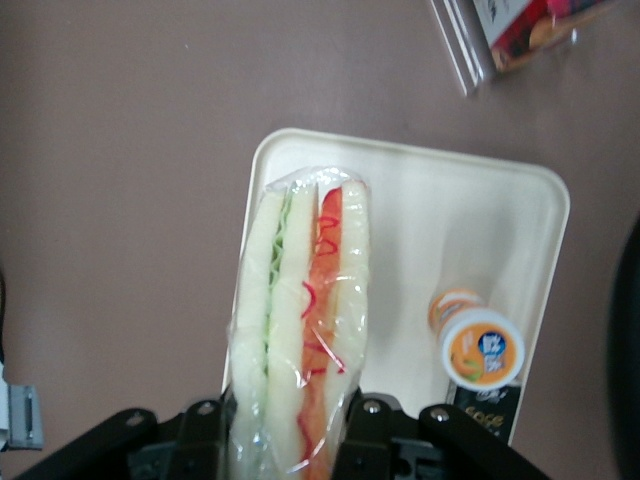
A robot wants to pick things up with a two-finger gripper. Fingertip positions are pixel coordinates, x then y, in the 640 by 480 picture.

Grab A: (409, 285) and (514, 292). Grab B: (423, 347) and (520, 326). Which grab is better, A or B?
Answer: B

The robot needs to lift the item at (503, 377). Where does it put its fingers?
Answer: [[427, 363], [516, 308]]

